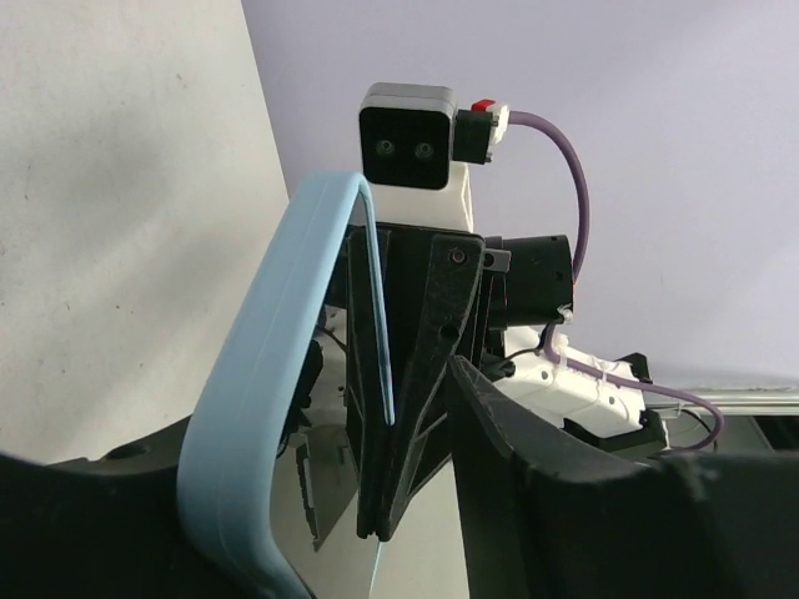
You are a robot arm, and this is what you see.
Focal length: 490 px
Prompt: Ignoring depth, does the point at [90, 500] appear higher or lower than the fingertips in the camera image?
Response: Lower.

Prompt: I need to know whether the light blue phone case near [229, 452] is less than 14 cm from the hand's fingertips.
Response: Yes.

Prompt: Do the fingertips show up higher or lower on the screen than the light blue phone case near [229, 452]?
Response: Higher.

